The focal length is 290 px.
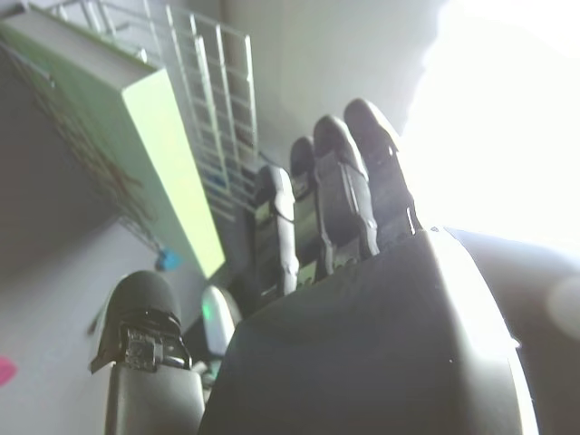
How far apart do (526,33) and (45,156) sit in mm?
496

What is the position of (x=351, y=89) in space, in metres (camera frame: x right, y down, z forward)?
(0.062, -0.192, 0.413)

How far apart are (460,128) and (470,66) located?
0.256ft

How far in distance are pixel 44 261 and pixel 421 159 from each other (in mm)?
508

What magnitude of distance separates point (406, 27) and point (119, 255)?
482 millimetres

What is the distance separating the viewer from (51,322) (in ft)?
1.261

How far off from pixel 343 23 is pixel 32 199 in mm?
391

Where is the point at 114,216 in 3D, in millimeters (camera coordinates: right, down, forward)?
(-255, -12, 388)

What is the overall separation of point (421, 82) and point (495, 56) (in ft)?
0.262

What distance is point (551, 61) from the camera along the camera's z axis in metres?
0.306

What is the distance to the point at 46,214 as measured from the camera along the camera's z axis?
0.308m

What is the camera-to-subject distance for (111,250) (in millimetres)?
414

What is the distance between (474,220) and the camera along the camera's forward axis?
48.9 centimetres

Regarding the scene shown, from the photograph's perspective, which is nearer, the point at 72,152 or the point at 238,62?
the point at 72,152

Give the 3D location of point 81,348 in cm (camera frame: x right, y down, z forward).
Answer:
(-35.9, 19.5, 46.0)

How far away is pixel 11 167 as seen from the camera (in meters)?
0.258

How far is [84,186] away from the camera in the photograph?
331 mm

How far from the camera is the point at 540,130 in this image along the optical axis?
360 millimetres

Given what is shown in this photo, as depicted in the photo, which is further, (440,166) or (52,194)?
(440,166)

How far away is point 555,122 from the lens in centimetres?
34.9
